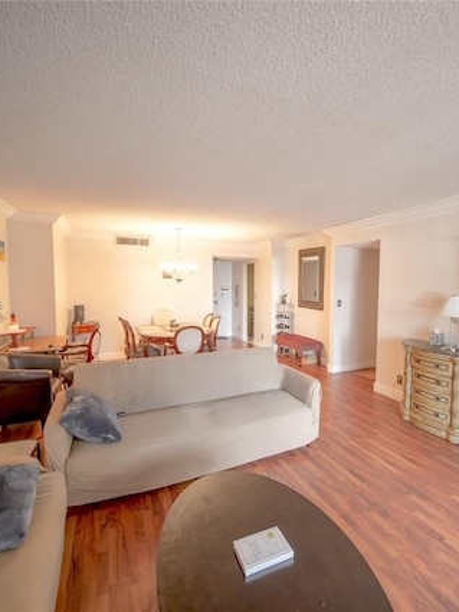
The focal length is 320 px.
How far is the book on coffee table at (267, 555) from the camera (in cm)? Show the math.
Endpoints: (237, 561), (288, 542)
Real span: about 20.7 cm
Span in pixels = sqrt((288 - 237)^2 + (561 - 542)^2) = 54 px
Depth = focal length * real span / span in pixels = 320 * 20.7 / 54 = 122.7 cm
